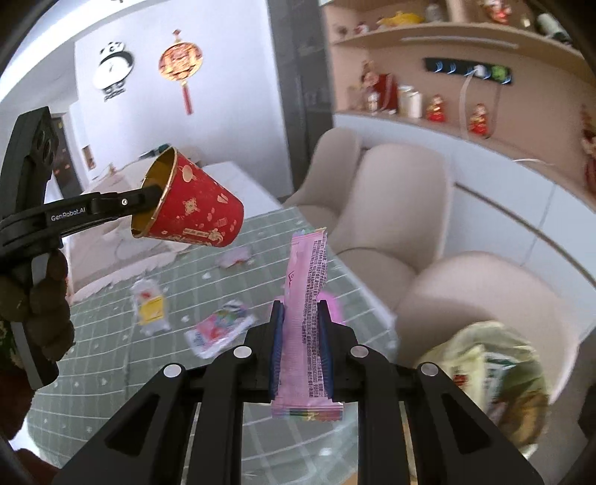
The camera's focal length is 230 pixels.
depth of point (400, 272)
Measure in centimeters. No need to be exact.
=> 86 cm
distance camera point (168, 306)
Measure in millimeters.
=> 396 mm
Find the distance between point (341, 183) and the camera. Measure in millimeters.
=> 1041 mm
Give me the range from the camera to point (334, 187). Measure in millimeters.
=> 1114 mm
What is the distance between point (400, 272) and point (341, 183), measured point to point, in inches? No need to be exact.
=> 19 in
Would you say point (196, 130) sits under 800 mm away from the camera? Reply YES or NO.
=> NO
